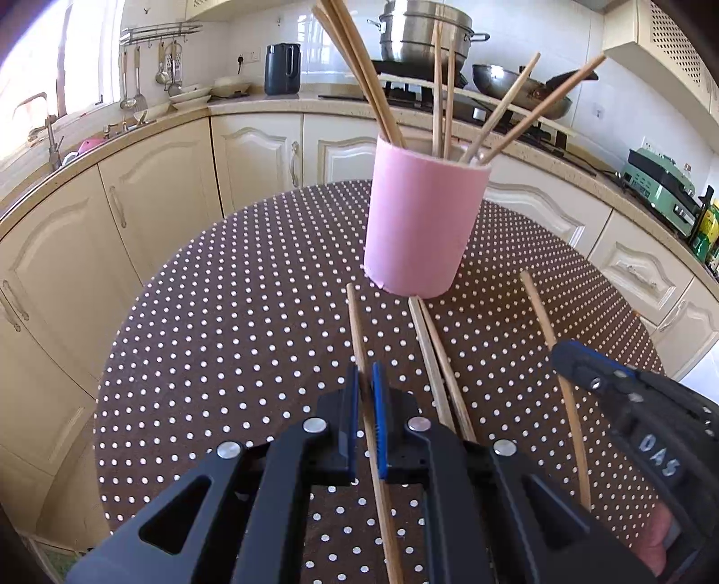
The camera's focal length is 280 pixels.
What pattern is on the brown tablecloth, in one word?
Dots

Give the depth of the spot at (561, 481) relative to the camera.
0.114 m

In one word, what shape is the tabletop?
Round

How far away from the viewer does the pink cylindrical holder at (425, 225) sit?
0.171 m

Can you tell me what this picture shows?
A black two-jawed gripper reaches over a cloth-covered table in a kitchen, where chopsticks lie near a pink cup holding more of them.

